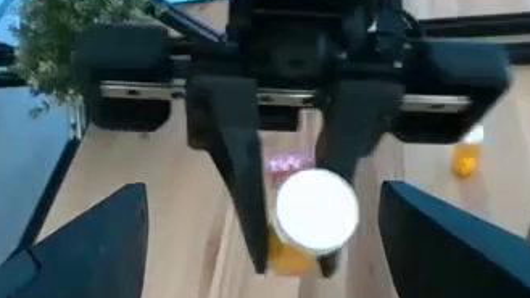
EE vertical move in image to aim at the held bottle at column 310, row 224: down
L/R of the held bottle at column 310, row 224 w.r.t. gripper: right
remaining stroke from the gripper tips to the held bottle at column 310, row 224: 39 millimeters
